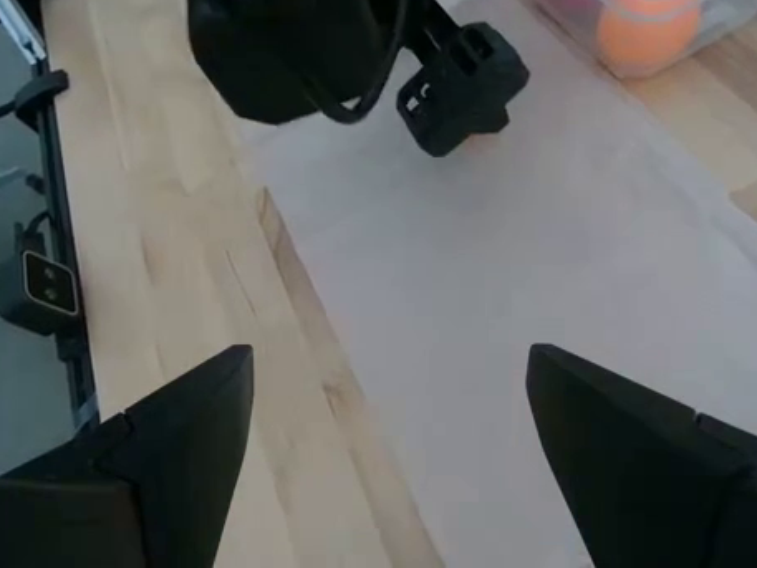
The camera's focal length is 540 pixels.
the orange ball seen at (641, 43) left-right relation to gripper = right
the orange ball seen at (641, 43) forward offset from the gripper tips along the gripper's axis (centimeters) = 24.6
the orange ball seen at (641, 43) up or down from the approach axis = up
